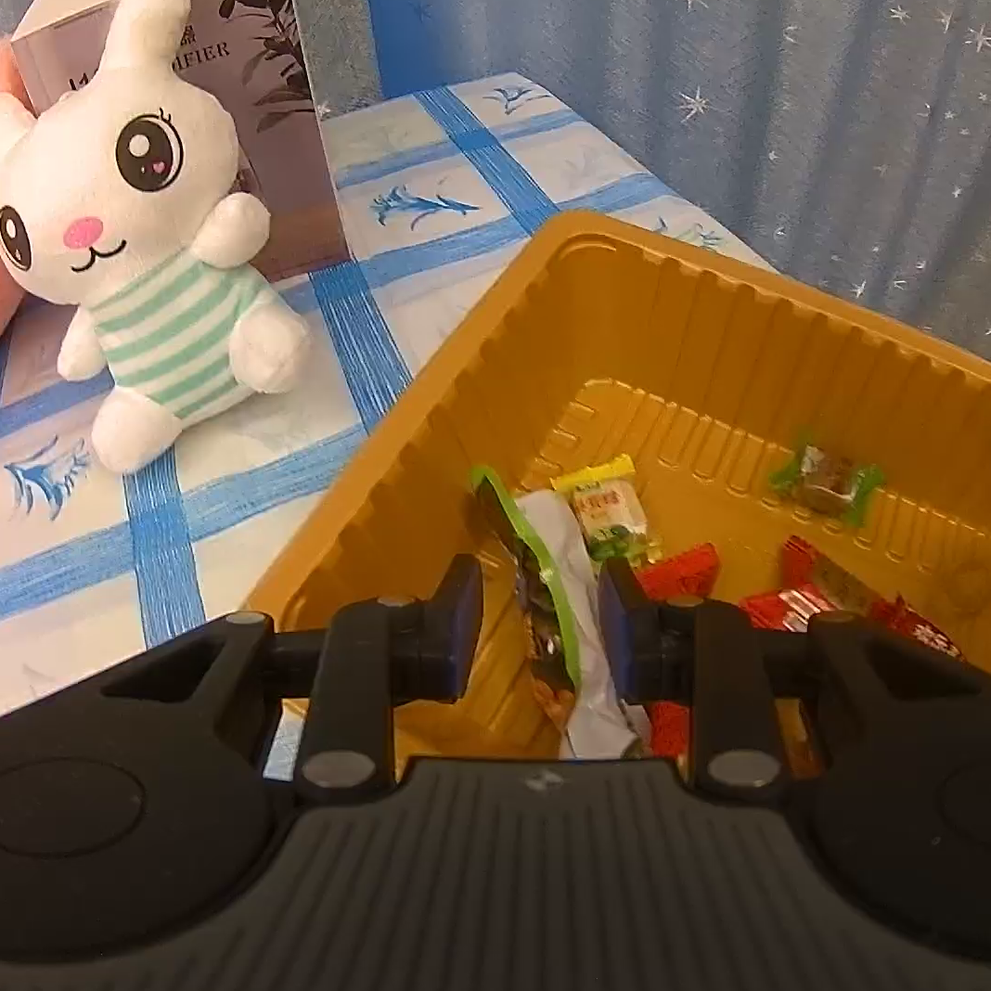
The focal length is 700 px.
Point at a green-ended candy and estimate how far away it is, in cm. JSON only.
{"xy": [826, 470], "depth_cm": 25.9}
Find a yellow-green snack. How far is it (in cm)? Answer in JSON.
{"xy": [607, 513], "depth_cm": 25.2}
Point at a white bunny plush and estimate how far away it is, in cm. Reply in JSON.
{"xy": [133, 216], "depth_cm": 22.1}
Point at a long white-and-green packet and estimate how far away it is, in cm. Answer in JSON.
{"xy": [561, 603], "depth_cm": 21.3}
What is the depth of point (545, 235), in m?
0.27
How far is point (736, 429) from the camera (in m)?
0.29
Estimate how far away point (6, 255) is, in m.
0.23
